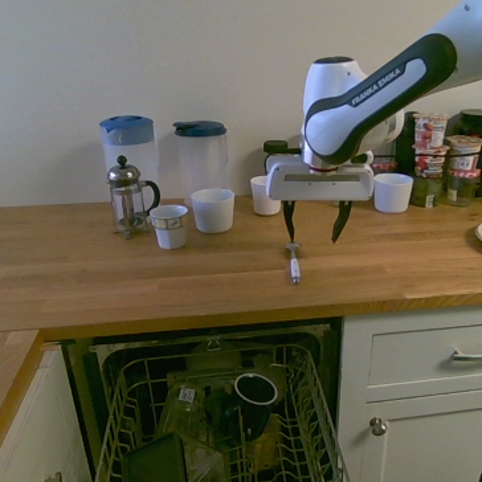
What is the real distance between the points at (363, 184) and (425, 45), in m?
0.349
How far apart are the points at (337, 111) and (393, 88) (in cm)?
9.2
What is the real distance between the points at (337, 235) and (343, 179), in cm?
12.2
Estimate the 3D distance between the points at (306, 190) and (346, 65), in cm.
23.1
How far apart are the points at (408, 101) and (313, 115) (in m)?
0.148
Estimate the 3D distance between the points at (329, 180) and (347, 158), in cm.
18.8
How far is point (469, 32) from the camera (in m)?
0.643
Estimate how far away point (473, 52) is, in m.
0.649
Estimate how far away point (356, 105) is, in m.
0.734
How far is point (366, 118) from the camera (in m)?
0.732
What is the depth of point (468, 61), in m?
0.656
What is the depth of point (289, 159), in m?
0.956
